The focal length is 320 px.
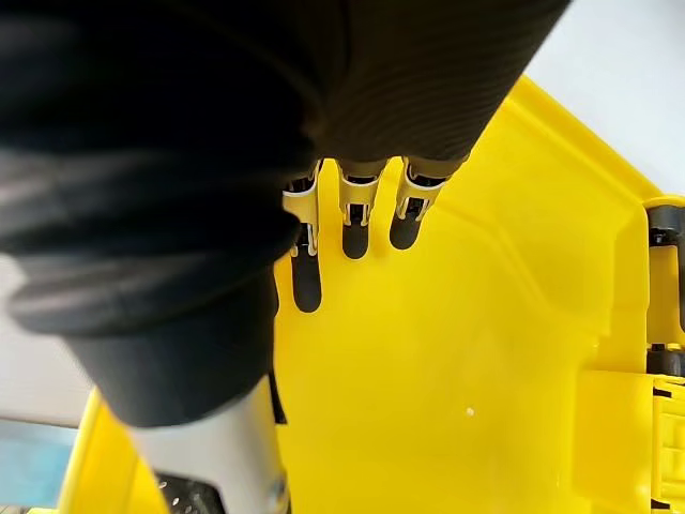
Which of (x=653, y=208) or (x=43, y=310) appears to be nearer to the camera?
(x=43, y=310)

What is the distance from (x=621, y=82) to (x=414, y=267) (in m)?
0.293

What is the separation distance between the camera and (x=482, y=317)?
0.728 ft

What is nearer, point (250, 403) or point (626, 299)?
point (250, 403)

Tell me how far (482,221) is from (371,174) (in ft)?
0.477

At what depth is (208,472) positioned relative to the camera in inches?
2.61

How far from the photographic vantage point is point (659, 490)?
19.0 cm

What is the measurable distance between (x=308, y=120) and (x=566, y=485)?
30.5 cm

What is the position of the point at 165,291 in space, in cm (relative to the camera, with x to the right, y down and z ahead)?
(-2.5, 0.3, 4.8)

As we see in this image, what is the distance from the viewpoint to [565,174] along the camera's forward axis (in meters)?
0.253

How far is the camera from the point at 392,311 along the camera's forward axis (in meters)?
0.195

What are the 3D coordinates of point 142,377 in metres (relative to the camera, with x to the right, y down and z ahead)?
(-0.032, 0.018, 0.055)

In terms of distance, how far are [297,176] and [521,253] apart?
0.228 m

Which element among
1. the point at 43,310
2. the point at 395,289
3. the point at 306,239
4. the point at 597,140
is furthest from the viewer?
the point at 597,140

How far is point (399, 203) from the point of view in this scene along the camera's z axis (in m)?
0.141

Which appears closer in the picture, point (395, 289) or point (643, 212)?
point (395, 289)

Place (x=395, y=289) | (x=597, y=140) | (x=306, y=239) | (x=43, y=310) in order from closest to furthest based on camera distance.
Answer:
(x=43, y=310) < (x=306, y=239) < (x=395, y=289) < (x=597, y=140)

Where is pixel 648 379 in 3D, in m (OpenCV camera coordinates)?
(0.213, 0.074, 0.212)

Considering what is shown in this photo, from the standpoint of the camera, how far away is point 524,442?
22.6cm

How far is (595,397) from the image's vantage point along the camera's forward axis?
0.774 feet

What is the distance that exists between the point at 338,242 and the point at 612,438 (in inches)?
9.18

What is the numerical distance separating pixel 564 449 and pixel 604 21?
386mm

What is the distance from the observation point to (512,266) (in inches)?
9.19
